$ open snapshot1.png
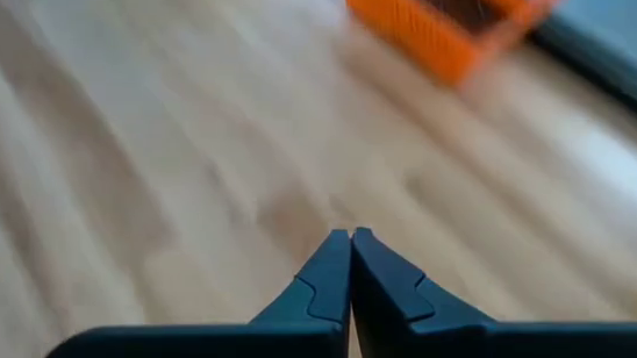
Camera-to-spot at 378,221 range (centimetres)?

25.2 centimeters

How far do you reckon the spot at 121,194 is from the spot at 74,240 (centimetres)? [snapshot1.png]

3.9 centimeters

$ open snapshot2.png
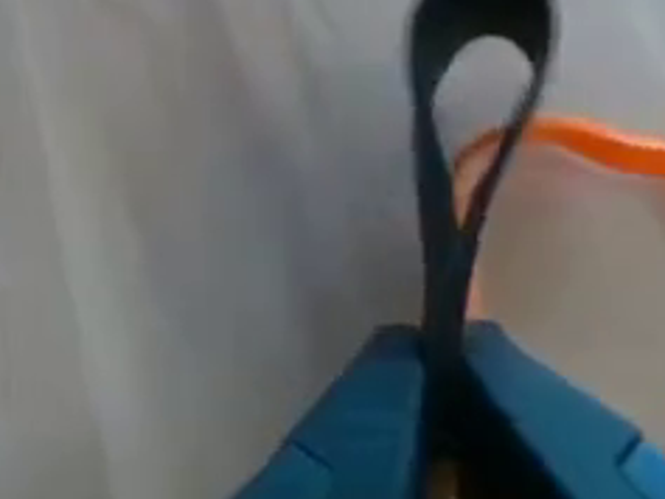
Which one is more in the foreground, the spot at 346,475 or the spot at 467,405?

The spot at 346,475

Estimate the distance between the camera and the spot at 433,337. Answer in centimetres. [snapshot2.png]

10.2 centimeters

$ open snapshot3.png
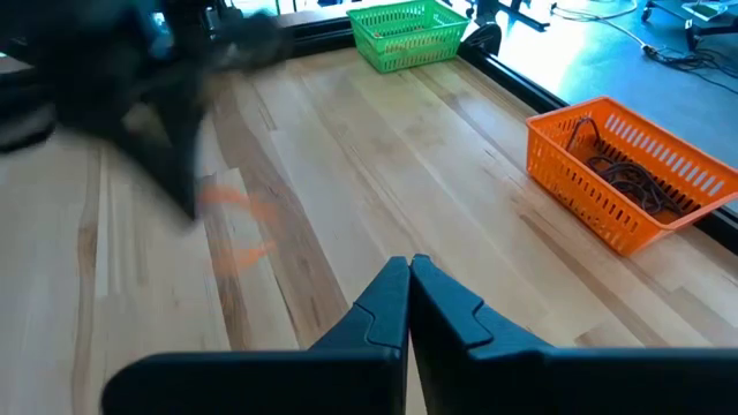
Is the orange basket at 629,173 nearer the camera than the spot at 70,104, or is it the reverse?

The spot at 70,104

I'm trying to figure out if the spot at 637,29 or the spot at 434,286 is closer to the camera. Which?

The spot at 434,286

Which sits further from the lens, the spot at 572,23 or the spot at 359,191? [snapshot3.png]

The spot at 572,23

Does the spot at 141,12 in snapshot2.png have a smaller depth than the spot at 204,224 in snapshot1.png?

Yes

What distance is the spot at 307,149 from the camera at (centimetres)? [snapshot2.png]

12.6 centimeters

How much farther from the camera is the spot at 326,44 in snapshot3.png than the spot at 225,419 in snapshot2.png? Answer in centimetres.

47.0 centimeters

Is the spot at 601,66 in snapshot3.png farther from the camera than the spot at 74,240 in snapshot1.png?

Yes

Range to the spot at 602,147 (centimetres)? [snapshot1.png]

28.3 centimeters

